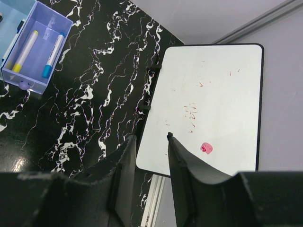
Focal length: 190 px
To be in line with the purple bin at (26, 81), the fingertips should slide 9.9 inches left.
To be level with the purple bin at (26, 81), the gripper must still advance 8.1 inches.
